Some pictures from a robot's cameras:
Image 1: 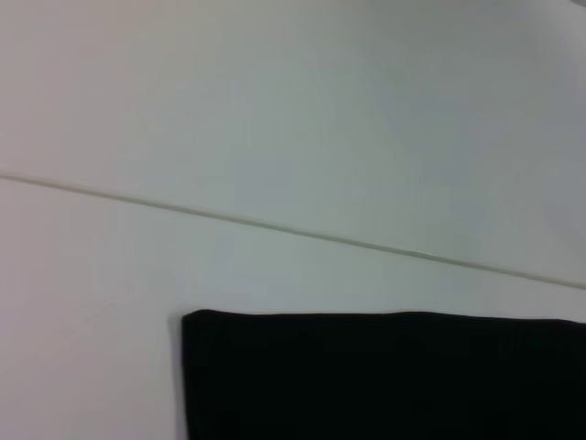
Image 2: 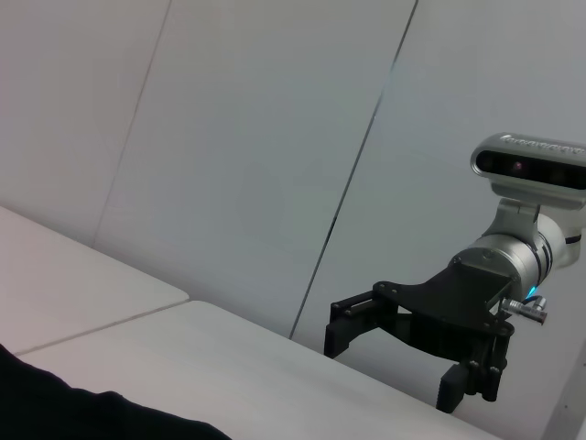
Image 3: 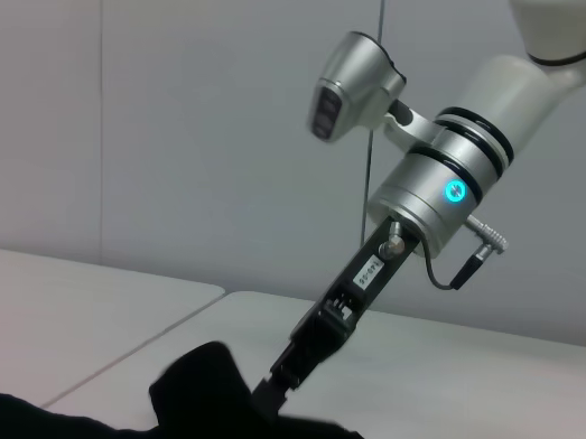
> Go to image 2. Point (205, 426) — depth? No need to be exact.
0.50 m
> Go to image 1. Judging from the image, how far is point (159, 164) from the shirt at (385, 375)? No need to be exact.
0.15 m
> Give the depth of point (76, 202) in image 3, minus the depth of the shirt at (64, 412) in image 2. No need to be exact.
0.52 m
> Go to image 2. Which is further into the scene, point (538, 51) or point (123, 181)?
point (123, 181)
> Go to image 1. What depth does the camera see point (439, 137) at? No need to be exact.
0.40 m
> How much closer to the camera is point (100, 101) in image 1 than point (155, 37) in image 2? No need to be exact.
0.60 m
